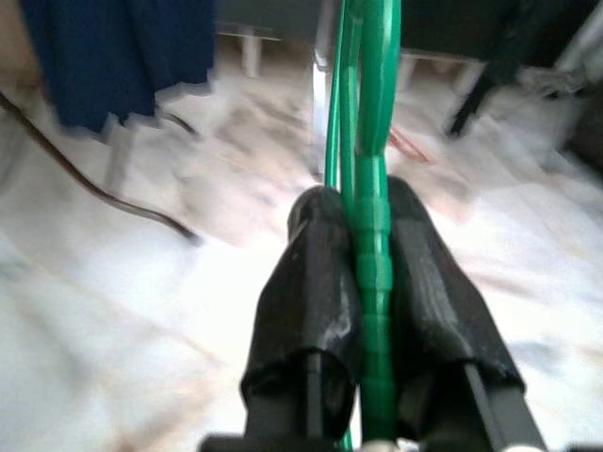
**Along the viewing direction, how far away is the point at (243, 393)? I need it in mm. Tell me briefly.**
That's 65 millimetres.

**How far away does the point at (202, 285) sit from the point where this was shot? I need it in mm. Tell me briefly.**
Roughly 877 millimetres from the viewpoint.

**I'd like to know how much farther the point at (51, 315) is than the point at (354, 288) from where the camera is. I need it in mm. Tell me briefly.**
Close to 735 millimetres.

